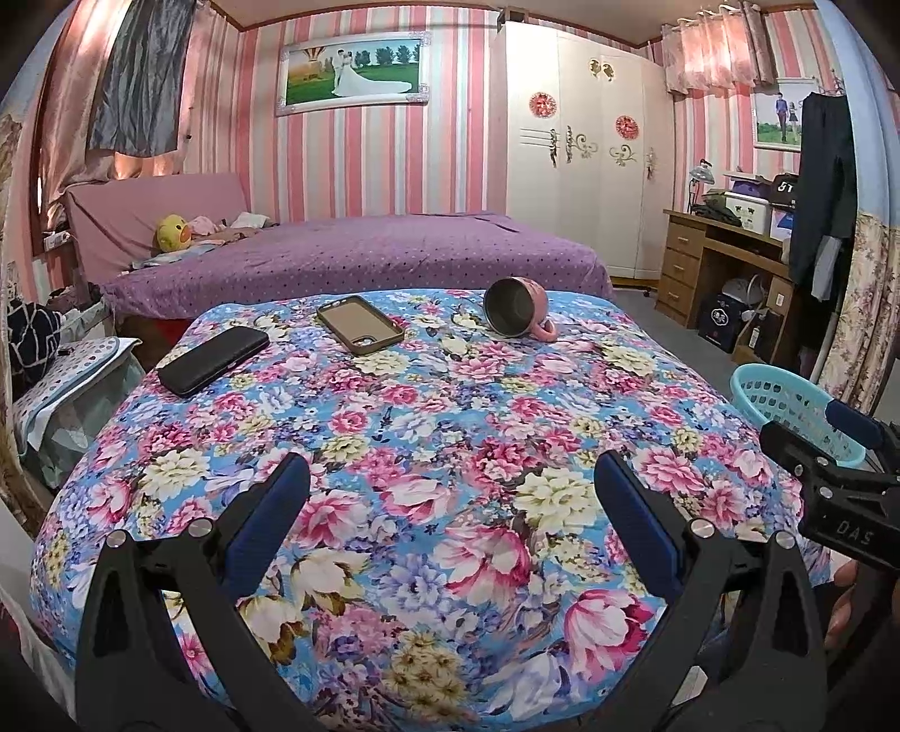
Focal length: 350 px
Which side of the black phone do I nudge, left or right, so it ends up farther from the middle of the image?
right
Would a person facing the camera need to reach to their right to get the black phone?
yes
